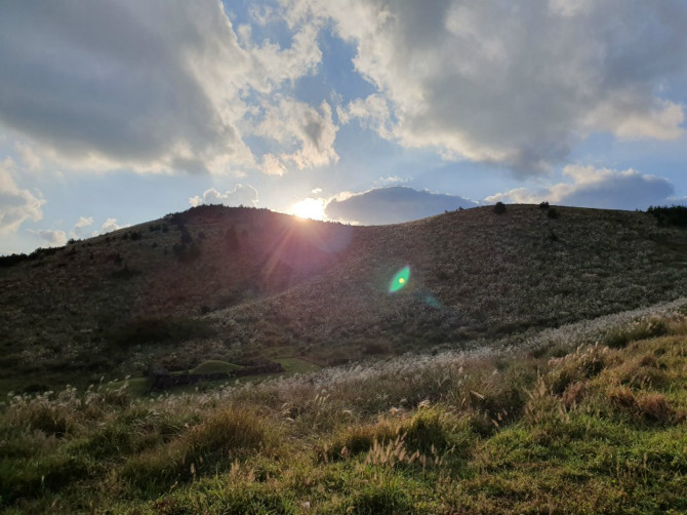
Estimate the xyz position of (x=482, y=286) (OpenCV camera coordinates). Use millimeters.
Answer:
(13336, 2805, 37094)

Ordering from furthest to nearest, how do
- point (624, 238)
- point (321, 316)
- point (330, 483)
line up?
point (624, 238), point (321, 316), point (330, 483)

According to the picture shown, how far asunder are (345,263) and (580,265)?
27.4 meters

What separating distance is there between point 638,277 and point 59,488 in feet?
137

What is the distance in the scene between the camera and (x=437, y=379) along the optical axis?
10.1m

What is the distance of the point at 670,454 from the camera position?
4781mm

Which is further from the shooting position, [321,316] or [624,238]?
[624,238]

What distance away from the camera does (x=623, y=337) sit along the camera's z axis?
40.6 feet

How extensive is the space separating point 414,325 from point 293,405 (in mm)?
23117

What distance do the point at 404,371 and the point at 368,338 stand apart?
17.8 metres

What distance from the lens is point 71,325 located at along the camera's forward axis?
129 feet

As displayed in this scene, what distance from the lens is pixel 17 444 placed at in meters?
5.94

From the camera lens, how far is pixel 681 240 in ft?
142

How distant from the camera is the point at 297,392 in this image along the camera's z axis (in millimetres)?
10703

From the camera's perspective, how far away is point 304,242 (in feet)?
208

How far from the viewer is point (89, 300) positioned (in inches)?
1833

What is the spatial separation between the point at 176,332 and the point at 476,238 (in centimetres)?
3572

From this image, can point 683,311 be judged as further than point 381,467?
Yes

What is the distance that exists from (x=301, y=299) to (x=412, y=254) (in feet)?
50.5

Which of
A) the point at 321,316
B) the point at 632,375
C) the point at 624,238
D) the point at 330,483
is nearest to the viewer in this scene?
the point at 330,483

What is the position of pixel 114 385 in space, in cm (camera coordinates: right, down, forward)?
(-1186, 661, 2000)

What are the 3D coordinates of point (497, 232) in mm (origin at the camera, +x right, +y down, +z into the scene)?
(19679, -3204, 49281)

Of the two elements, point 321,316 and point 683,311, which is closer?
point 683,311
